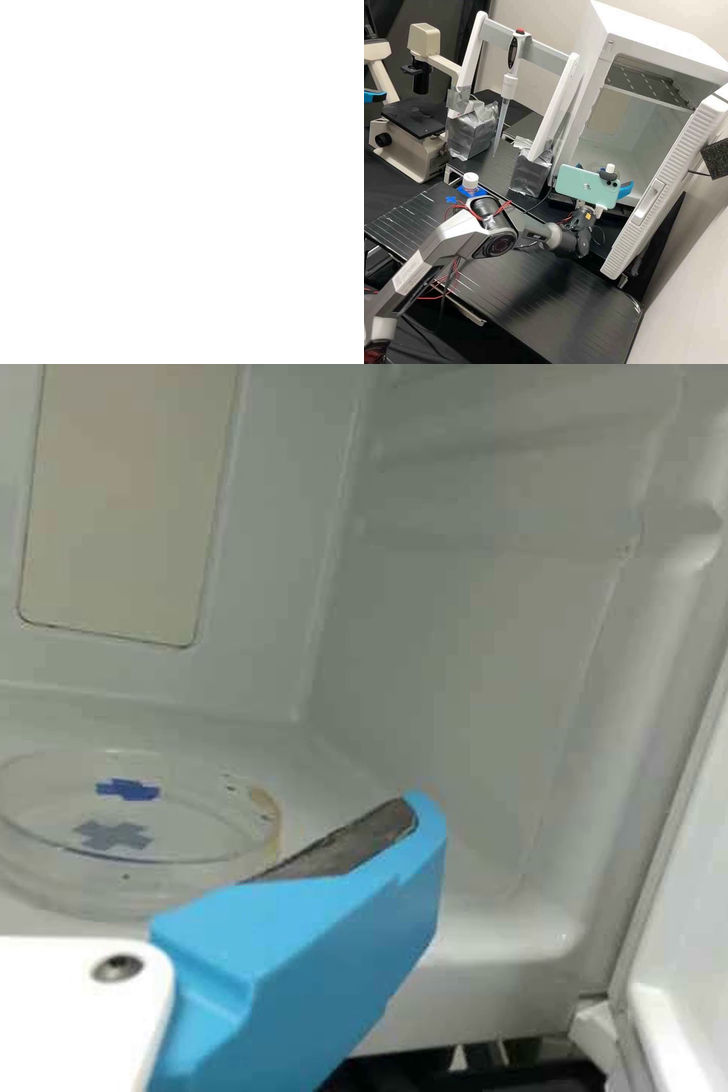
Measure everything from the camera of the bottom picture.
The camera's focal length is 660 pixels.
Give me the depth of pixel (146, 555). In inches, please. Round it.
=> 16 in.
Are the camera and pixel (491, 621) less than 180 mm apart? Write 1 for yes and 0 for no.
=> 0
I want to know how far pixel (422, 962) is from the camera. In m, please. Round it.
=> 0.20 m.
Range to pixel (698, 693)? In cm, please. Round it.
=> 22 cm.
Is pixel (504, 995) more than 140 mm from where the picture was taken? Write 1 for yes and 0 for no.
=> 1
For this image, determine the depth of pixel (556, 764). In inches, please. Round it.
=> 10 in.
